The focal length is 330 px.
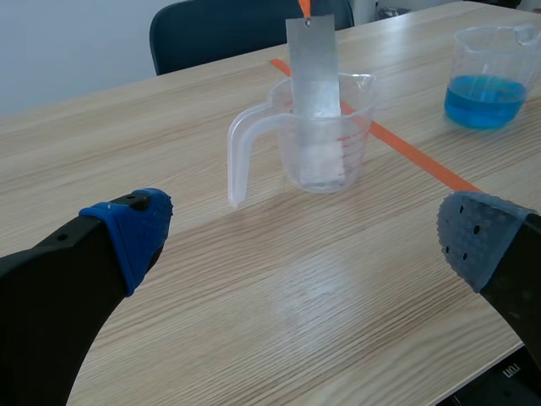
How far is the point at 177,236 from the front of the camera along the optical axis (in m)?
0.29

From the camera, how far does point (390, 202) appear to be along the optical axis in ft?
0.99

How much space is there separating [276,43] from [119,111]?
406 mm

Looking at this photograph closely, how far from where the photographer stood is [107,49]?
34.15 inches

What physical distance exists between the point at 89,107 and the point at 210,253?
0.38 meters

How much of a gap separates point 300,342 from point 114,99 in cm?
48.5

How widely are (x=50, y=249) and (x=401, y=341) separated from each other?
20.5cm

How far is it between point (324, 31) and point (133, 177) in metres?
0.24

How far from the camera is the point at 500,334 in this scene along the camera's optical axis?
8.18 inches

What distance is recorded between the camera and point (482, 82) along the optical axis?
1.151ft

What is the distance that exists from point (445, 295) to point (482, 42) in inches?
12.43

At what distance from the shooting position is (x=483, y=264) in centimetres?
8.9

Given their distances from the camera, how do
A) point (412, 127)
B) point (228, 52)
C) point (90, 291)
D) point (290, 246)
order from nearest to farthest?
point (90, 291) < point (290, 246) < point (412, 127) < point (228, 52)

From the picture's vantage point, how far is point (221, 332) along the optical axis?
22.3 cm

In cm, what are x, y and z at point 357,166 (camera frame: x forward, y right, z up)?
(31.3, 8.0, 4.0)

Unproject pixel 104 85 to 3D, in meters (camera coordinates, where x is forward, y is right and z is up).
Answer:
(0.912, -0.467, 0.341)

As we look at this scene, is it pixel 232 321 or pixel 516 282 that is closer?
pixel 516 282

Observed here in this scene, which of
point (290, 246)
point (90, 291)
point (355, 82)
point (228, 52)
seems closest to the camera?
point (90, 291)

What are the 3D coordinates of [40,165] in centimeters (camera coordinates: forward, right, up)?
(39.5, -27.9, 5.2)

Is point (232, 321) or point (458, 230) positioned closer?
point (458, 230)

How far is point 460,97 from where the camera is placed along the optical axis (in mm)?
372

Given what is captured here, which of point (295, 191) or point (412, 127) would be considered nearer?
point (295, 191)

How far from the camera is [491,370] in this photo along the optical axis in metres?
0.19
